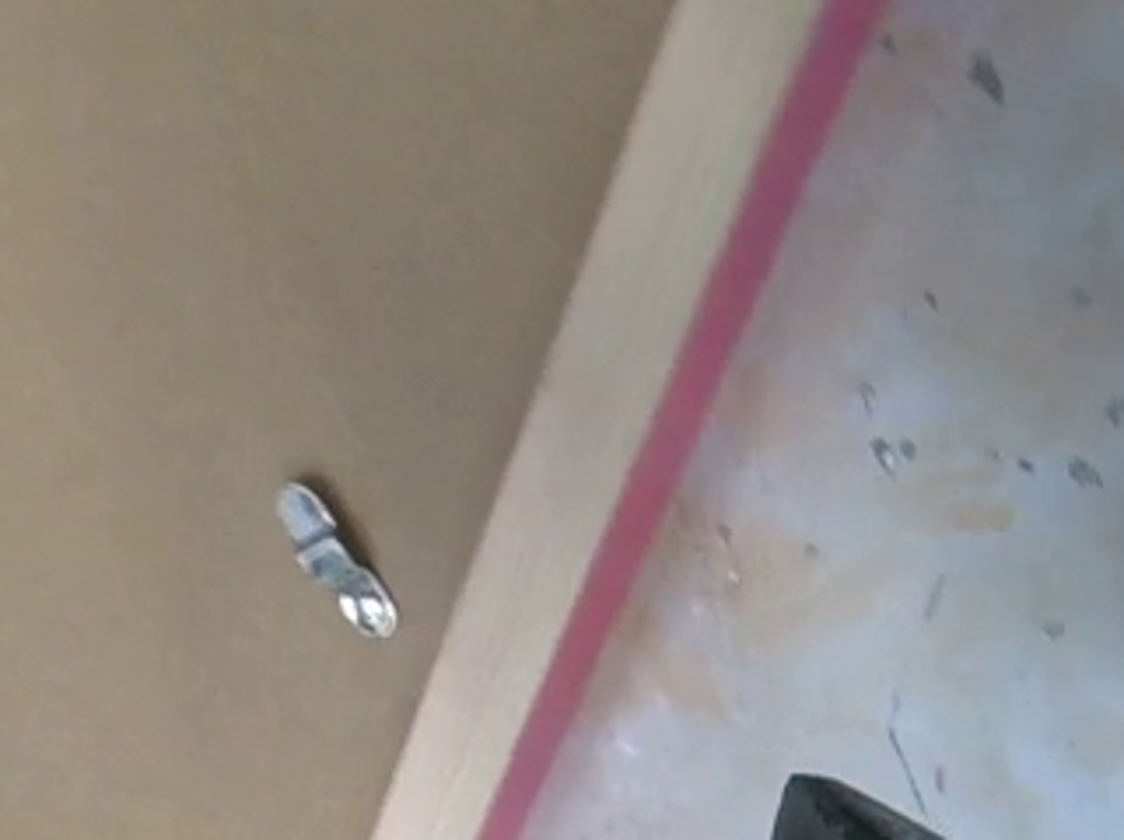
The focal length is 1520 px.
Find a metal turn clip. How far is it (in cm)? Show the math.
Pixel: (341, 561)
Opposite edges: (285, 489), (386, 640)
Size in the image = √((386 − 285)² + (640 − 489)²) = 182 px
Actual size ≈ 2.7 cm
Depth = focal length × actual size / size in the image = 1520 × 2.7 / 182 = 22.5 cm
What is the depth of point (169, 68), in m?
0.210
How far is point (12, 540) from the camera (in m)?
0.263
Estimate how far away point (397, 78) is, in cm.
19.1
